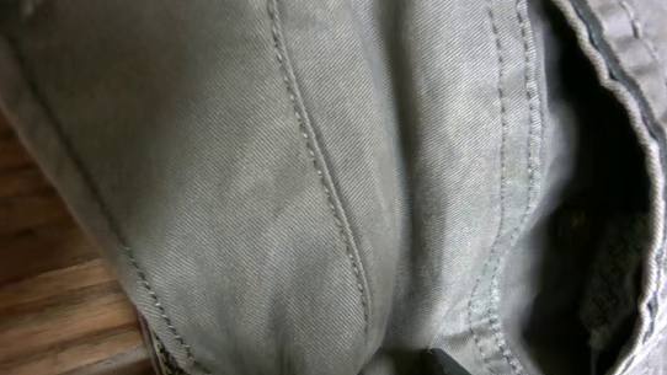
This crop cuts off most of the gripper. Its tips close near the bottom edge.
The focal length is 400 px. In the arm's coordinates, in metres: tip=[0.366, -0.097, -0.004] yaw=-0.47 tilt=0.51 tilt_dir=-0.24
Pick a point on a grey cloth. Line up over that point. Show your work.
Grey cloth: pixel (373, 180)
Going straight down, the gripper lands at: (330, 363)
Error right in the picture ≈ 0.008 m
Error up in the picture ≈ 0.044 m
Picture right, in the arm's axes = (cos(yaw), sin(yaw)) = (cos(-0.47), sin(-0.47)) = (0.892, -0.453)
Picture up, in the arm's axes = (-sin(yaw), cos(yaw)) = (0.453, 0.892)
Move = error right · picture right + error up · picture up = 0.008 · (0.892, -0.453) + 0.044 · (0.453, 0.892) = (0.027, 0.036) m
Goal = tip + move = (0.366, -0.097) + (0.027, 0.036) = (0.393, -0.061) m
Distance to move = √(0.027² + 0.036²) = 0.045 m
Lined up to begin with (within 0.02 m)? 0.045 ≥ 0.02, so no
